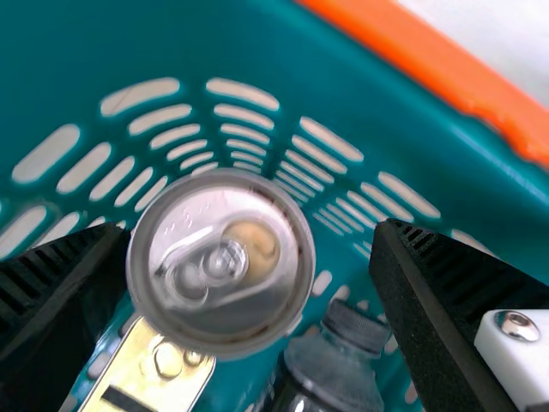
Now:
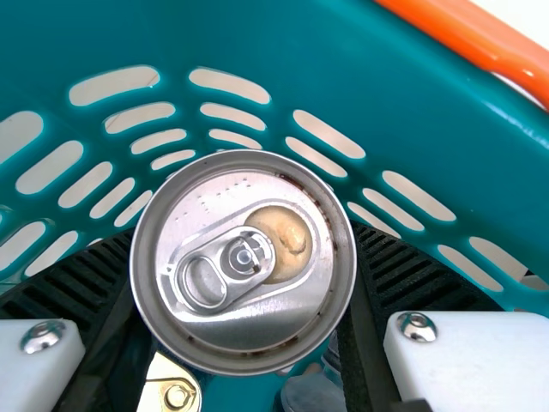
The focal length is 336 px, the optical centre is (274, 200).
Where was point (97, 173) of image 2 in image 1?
[122, 167]
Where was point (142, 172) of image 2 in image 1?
[160, 163]
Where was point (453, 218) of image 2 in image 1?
[438, 214]
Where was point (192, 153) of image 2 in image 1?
[204, 142]
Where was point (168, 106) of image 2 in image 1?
[185, 107]
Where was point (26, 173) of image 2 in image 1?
[65, 175]
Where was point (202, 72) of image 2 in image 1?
[218, 81]
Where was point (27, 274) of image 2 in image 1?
hidden
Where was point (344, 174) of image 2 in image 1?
[344, 169]
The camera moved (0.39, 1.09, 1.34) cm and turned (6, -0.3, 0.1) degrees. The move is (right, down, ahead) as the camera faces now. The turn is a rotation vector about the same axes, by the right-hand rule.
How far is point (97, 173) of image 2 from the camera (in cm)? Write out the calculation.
Same point in image 1: (122, 167)
Lens distortion: small
Corrected for the turn = (122, 167) rotated by (-6, 0.3, -0.1) degrees = (125, 203)
Shift in y = 203 − 173 = 30 px
Pixels from centre = 203 − 200 = 3 px
Depth = (focal length × move down − pixels from centre × move ahead) / shift = (336 × 1.09 − 3 × 1.34) / 30 = (366.24 − 4.02) / 30 = 362.22 / 30 = 12.1 cm
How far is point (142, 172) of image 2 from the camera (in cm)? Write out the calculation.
Same point in image 1: (160, 163)
Lens distortion: small
Corrected for the turn = (160, 163) rotated by (-6, 0.3, -0.1) degrees = (163, 199)
Shift in y = 199 − 172 = 27 px
Pixels from centre = 199 − 200 = -1 px
Depth = (focal length × move down − pixels from centre × move ahead) / shift = (336 × 1.09 − (-1) × 1.34) / 27 = (366.24 − (-1.34)) / 27 = 367.58 / 27 = 13.6 cm
